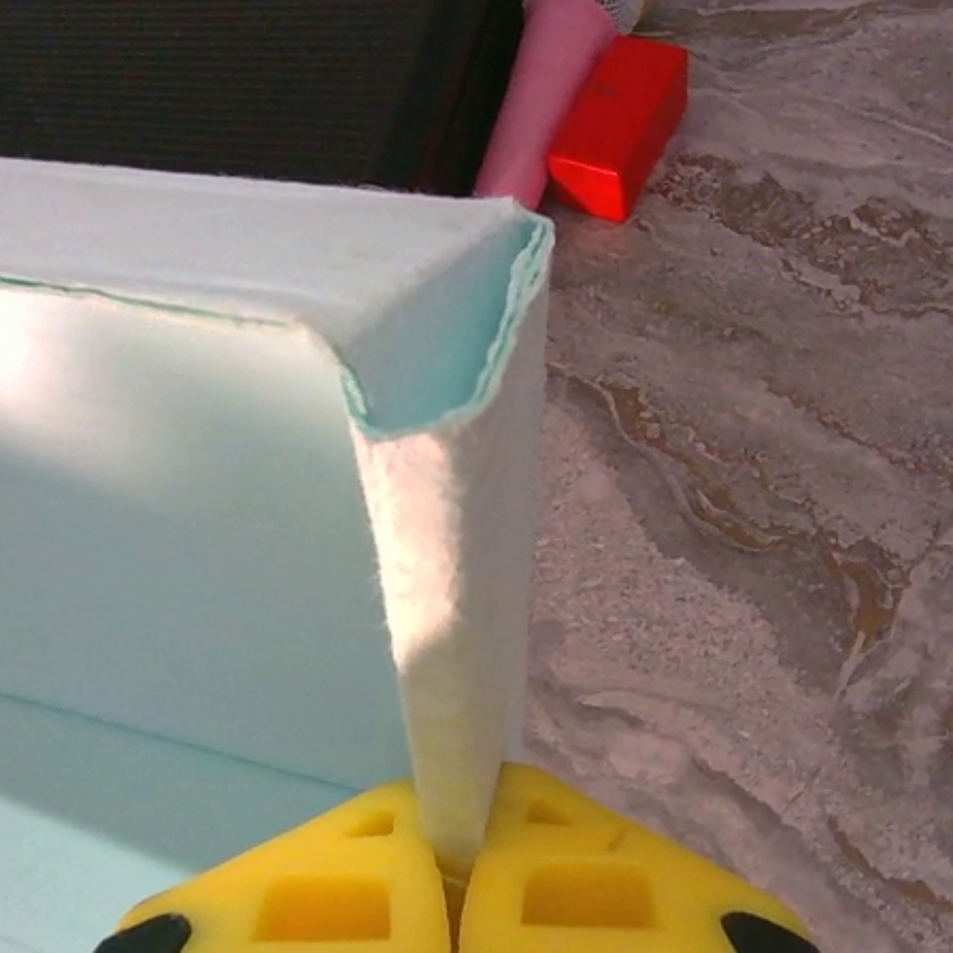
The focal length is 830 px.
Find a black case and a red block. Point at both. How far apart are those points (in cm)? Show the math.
Black case: at (379, 94), depth ≈ 29.1 cm
Red block: at (620, 122), depth ≈ 30.4 cm
Difference across the image ≈ 8.8 cm
Depth difference = 30.4 - 29.1 = 1.3 cm
Straight-line distance = sqrt(difference across the image^2 + depth difference^2) = sqrt(8.8^2 + 1.3^2) = 8.9 cm
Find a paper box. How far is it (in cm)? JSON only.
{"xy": [152, 462], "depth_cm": 12.3}
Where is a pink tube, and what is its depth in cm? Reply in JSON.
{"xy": [566, 32], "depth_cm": 31.4}
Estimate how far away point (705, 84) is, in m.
0.335
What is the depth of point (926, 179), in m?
0.297
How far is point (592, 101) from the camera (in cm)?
31.0
